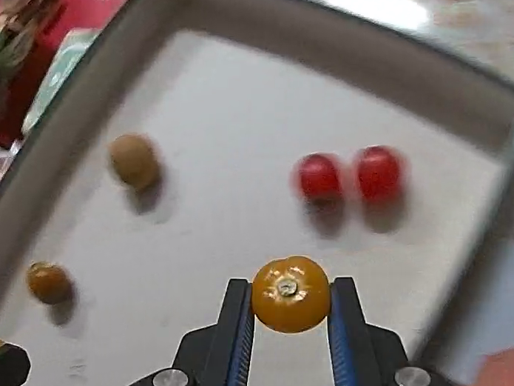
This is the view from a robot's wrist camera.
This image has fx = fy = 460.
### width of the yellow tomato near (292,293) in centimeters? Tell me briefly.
roughly 1.9 centimeters

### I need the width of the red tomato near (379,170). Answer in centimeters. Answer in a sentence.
I'd put it at 1.8 centimeters.

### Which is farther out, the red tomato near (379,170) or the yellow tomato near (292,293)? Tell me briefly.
The red tomato.

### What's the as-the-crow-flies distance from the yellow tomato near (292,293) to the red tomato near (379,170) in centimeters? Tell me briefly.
About 8.3 centimeters apart.

